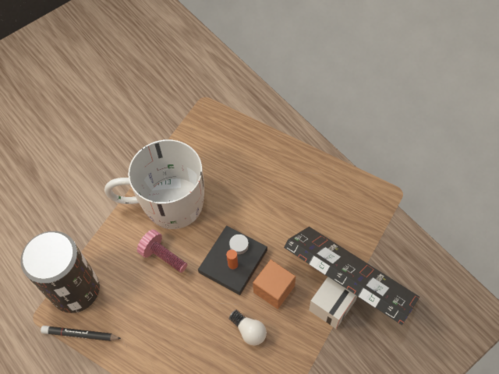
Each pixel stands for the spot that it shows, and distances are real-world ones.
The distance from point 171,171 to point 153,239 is 11 cm.
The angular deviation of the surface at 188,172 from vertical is 7°.
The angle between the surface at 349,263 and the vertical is 45°.
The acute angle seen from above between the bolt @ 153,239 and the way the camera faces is 51°.
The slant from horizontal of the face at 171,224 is 83°.
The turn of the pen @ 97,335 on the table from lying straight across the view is 7°.
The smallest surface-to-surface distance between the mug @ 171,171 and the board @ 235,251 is 4 cm.
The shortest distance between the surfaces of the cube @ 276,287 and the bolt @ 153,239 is 9 cm.
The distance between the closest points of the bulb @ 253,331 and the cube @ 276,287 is 3 cm.
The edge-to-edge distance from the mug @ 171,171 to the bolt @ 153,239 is 1 cm.
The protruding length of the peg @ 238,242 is 1 cm.
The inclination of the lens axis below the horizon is 61°.
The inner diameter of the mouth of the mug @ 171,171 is 9 cm.
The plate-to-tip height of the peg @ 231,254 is 4 cm.
